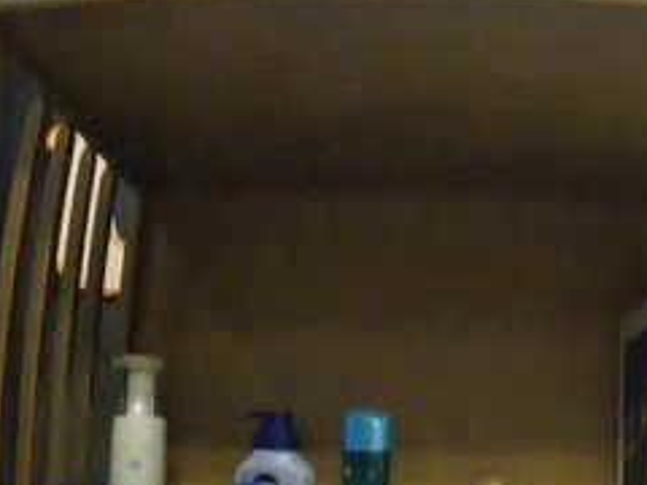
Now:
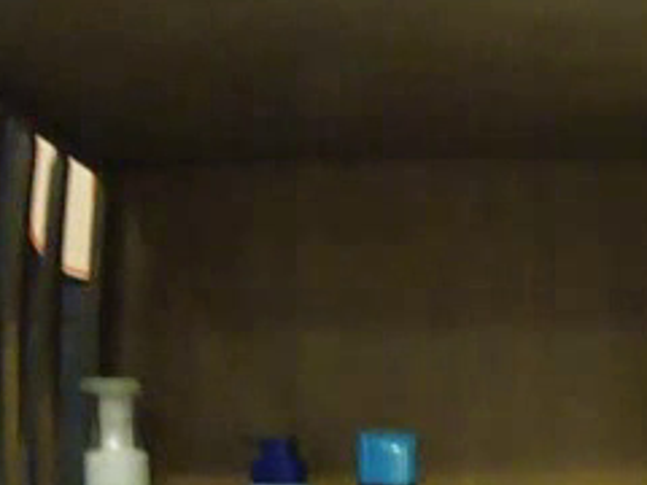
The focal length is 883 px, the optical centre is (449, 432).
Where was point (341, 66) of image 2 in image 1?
[349, 108]
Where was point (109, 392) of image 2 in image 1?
[137, 366]
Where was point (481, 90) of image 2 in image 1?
[458, 132]
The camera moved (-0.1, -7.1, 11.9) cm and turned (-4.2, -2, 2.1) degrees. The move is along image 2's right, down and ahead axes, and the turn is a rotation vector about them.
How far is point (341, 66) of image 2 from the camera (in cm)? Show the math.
Match in image 1: (349, 108)
Lens distortion: too large to triangulate
Depth by eye ≈ 46.2 cm
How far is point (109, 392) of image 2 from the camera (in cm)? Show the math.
Match in image 1: (137, 366)
Lens distortion: too large to triangulate
Depth by eye ≈ 57.4 cm
